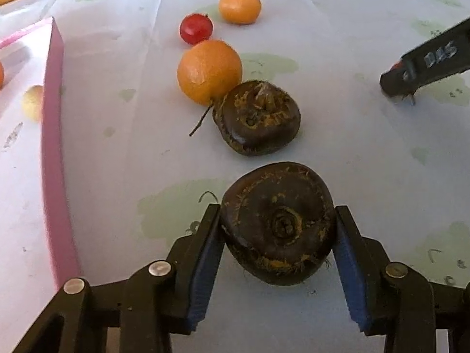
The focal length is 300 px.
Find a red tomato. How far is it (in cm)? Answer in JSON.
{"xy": [194, 27], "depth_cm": 22.3}
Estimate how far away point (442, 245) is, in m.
0.138
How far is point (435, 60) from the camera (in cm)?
11.9
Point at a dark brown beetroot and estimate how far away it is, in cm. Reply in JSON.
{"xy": [277, 214], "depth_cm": 10.3}
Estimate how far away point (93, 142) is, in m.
0.158
